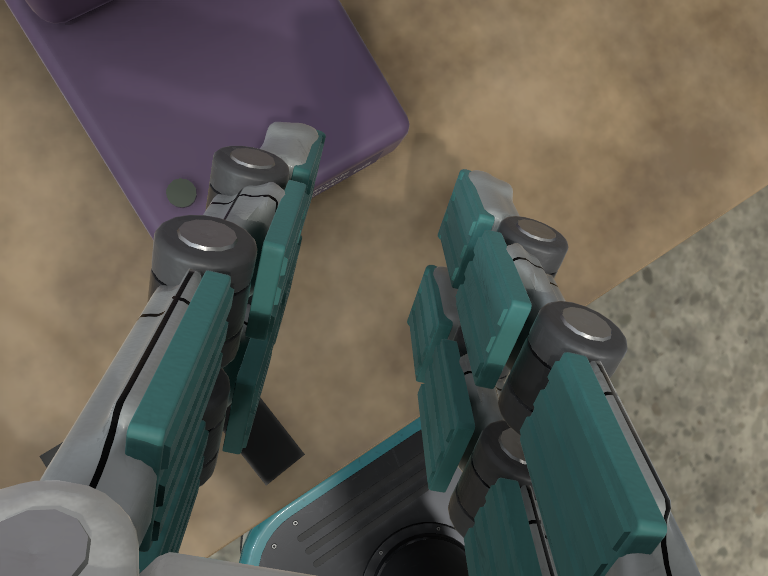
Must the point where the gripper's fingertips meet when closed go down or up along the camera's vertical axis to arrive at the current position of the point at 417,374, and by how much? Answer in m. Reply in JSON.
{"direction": "down", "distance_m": 0.025}

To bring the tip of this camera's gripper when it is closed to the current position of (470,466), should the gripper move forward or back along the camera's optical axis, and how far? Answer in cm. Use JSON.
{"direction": "back", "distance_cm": 3.0}

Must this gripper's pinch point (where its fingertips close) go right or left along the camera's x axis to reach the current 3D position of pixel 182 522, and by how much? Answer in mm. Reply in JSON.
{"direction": "left", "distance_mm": 27}

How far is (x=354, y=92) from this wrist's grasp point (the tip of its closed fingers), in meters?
0.109

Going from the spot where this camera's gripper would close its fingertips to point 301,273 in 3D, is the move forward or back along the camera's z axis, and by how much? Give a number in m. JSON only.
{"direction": "forward", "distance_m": 0.107}

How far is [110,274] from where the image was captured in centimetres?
24.3

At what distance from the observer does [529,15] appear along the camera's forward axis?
0.918 feet

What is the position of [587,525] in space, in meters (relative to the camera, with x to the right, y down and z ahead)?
(0.025, 0.029, 0.078)

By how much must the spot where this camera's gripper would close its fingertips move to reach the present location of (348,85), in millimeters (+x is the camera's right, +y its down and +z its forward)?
(-9, -71, 84)

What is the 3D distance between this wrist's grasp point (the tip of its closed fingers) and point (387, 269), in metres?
0.114

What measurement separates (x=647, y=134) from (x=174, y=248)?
0.843ft

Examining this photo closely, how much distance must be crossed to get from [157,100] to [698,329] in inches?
50.32

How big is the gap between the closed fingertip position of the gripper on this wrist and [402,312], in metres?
0.116

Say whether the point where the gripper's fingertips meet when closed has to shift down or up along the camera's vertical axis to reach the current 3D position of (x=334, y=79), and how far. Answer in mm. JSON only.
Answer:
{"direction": "up", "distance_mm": 72}

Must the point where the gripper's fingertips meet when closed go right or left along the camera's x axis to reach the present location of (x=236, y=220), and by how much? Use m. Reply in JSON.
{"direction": "left", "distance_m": 0.021}

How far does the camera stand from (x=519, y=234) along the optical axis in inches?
5.02

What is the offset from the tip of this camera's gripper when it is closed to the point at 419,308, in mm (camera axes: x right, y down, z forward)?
(13, 9, 18)

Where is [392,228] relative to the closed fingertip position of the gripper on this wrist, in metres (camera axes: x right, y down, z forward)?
(0.007, -0.021, 0.115)

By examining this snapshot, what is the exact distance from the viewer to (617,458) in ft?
0.254

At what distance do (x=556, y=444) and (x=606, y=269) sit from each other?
207 mm
